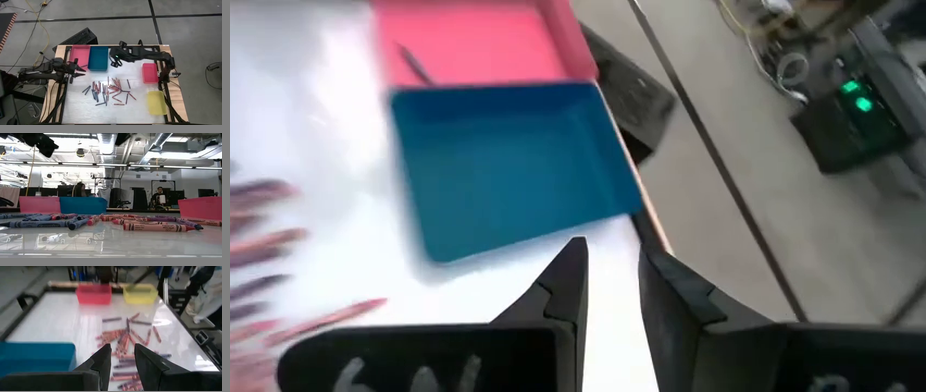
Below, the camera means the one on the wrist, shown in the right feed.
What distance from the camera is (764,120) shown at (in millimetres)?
2331

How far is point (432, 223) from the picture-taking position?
393 mm

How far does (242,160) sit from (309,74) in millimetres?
121

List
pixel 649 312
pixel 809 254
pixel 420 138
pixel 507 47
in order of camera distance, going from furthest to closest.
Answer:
pixel 809 254, pixel 507 47, pixel 420 138, pixel 649 312

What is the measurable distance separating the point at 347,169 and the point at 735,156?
2027 millimetres

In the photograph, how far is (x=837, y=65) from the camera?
8.656ft

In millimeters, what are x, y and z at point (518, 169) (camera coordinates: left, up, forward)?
(84, 36, 464)

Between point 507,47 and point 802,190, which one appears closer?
point 507,47

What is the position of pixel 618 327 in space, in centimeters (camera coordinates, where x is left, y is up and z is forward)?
(-4.5, -15.8, 43.2)

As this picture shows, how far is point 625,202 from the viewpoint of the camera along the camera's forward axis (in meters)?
0.463

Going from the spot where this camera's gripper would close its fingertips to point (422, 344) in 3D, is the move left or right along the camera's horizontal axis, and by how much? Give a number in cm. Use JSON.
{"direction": "left", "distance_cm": 2.6}

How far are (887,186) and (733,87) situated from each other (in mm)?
1477

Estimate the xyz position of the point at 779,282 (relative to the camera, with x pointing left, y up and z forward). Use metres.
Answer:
(-1.001, -0.428, 1.774)

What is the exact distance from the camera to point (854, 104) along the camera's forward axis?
92.30 inches

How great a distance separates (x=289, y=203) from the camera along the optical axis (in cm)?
34.4

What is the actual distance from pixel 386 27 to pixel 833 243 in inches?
95.91

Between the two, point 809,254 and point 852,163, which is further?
point 852,163

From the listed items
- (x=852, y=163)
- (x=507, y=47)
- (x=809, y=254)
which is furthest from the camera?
(x=852, y=163)

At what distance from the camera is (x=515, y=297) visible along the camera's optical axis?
40.0 centimetres

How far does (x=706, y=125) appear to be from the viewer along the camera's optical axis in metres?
2.049

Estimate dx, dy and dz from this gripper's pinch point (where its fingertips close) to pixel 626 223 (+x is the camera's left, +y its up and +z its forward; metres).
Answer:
(-0.054, -0.017, 0.394)

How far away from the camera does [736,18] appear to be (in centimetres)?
274.2

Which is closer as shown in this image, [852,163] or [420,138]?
[420,138]

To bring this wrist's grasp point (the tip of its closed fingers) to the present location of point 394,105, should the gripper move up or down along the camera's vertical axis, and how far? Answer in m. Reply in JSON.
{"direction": "up", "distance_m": 0.121}

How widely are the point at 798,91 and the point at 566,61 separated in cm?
275.6

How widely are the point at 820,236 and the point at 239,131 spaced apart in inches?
96.41

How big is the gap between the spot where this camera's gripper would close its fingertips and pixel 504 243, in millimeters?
326
